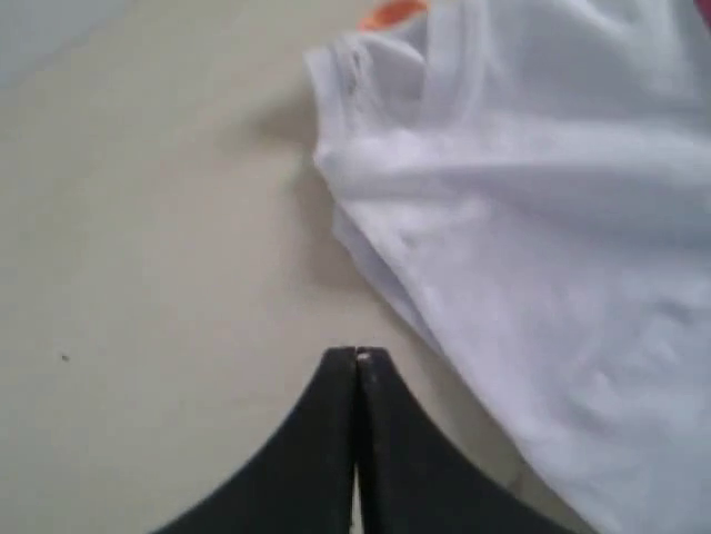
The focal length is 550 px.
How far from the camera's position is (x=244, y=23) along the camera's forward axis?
318 millimetres

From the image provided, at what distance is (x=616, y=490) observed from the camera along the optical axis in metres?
0.209

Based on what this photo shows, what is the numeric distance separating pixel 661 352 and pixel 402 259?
110mm

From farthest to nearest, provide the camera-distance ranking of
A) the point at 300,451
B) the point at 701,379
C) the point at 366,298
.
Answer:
the point at 366,298 → the point at 701,379 → the point at 300,451

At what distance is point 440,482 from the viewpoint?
0.227 ft

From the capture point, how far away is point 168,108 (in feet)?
1.051

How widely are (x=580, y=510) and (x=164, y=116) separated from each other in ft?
0.935

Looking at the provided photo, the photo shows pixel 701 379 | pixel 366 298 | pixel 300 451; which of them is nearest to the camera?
pixel 300 451

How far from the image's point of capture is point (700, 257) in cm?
21.6

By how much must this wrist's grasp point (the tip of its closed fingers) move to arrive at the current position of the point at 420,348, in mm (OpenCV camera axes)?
(28, 15, 123)

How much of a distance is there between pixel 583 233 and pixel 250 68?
19.7cm

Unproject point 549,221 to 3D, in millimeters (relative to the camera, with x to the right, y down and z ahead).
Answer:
(85, -9, 238)

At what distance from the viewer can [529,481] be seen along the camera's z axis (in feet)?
0.721

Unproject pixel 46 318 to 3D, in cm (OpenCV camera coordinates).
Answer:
(-17.4, 4.3, 31.2)

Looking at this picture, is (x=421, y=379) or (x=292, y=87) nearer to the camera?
(x=421, y=379)

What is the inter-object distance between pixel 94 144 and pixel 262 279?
146mm

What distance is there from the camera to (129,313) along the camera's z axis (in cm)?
29.5

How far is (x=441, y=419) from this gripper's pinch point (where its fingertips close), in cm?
12.8

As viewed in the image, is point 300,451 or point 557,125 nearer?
point 300,451

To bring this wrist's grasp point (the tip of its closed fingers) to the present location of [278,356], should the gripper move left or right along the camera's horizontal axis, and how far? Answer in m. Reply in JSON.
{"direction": "left", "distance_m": 0.038}

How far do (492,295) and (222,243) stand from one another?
14.0 centimetres

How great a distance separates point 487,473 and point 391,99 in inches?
7.01

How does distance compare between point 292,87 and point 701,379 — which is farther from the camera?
point 292,87

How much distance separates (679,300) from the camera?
215mm

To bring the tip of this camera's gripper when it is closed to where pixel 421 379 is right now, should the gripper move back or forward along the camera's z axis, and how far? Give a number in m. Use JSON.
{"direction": "forward", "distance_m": 0.120}

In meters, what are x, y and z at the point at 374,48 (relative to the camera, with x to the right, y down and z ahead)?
(0.011, -0.101, 0.287)

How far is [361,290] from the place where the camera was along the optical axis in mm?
257
